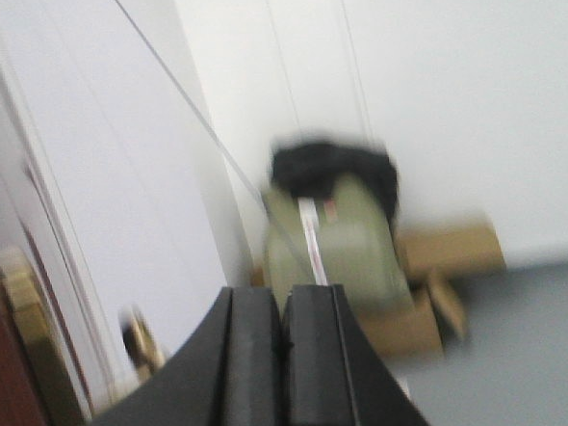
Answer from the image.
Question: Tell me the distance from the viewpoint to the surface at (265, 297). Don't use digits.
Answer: one hundred nineteen millimetres

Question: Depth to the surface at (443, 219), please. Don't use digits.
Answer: two thousand four hundred sixty-two millimetres

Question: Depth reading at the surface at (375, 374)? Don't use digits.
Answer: ninety-two millimetres

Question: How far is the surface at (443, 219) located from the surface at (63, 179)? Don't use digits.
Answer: one thousand nine hundred nineteen millimetres

